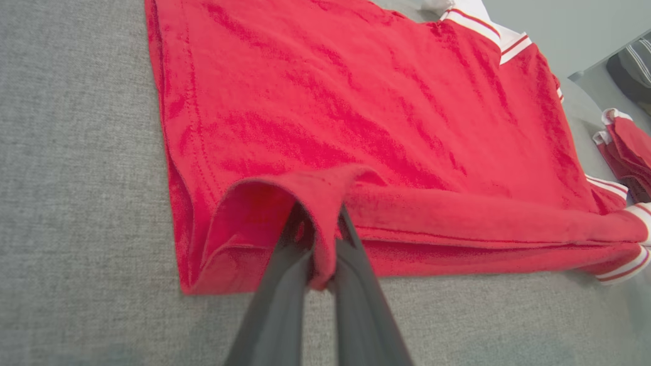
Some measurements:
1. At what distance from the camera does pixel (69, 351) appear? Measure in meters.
Depth: 0.094 m.
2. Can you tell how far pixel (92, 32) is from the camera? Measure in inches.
Approximately 5.5 in.
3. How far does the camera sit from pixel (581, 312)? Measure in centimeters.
I'd say 23.8 cm.
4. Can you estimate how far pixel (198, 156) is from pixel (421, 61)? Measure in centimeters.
21.5 cm
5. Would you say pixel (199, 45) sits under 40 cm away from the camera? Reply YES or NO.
YES
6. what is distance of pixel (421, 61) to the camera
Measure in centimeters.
Looks like 27.0 cm.
